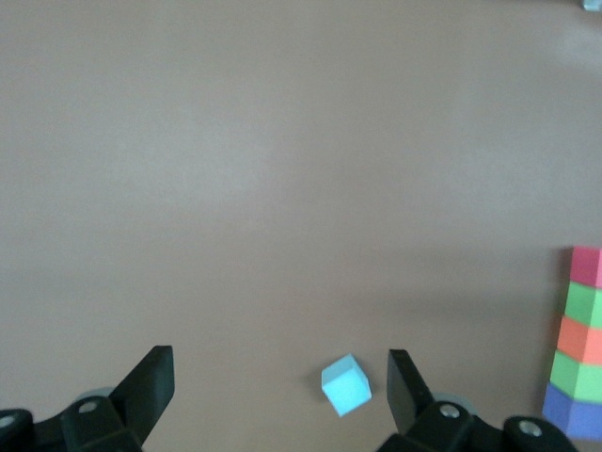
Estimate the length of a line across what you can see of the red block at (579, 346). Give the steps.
Actual size ≈ 5.9 cm
Endpoints: (575, 359), (587, 326)
Size in the image = √((587 − 575)² + (359 − 326)²) = 35 px
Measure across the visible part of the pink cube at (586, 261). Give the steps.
Actual size ≈ 5.9 cm
Endpoints: (586, 248), (586, 284)
Size in the image = 284 − 248 = 36 px
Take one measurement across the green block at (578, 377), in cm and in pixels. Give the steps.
Actual size ≈ 6.0 cm
Endpoints: (571, 397), (583, 363)
Size in the image = √((583 − 571)² + (397 − 363)²) = 36 px
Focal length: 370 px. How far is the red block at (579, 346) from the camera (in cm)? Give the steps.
Distance from the camera = focal length × actual size / size in the image = 370 × 5.9 / 35 = 62.4 cm
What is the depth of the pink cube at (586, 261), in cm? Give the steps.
Distance from the camera = focal length × actual size / size in the image = 370 × 5.9 / 36 = 60.6 cm
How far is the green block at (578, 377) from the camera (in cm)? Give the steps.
Distance from the camera = focal length × actual size / size in the image = 370 × 6.0 / 36 = 61.7 cm
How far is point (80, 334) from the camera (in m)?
0.659
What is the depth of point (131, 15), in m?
0.613
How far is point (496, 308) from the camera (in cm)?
62.9
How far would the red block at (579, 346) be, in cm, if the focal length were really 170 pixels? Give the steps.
Distance from the camera = focal length × actual size / size in the image = 170 × 5.9 / 35 = 28.7 cm
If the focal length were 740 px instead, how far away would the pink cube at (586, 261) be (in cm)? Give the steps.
Distance from the camera = focal length × actual size / size in the image = 740 × 5.9 / 36 = 121.3 cm
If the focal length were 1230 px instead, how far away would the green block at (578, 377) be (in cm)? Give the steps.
Distance from the camera = focal length × actual size / size in the image = 1230 × 6.0 / 36 = 205.0 cm
